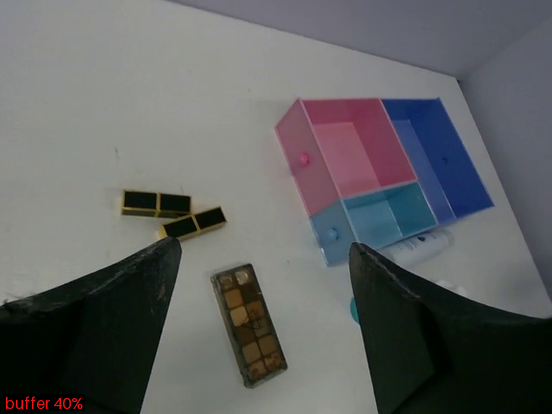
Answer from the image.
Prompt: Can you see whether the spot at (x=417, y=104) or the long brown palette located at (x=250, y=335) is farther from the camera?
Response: the spot at (x=417, y=104)

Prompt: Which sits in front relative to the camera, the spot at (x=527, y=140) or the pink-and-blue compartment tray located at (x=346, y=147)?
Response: the pink-and-blue compartment tray located at (x=346, y=147)

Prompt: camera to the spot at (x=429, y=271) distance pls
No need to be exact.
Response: 56 cm

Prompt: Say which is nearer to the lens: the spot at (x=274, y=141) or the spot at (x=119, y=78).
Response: the spot at (x=119, y=78)

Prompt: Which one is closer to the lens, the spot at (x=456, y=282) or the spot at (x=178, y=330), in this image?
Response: the spot at (x=178, y=330)

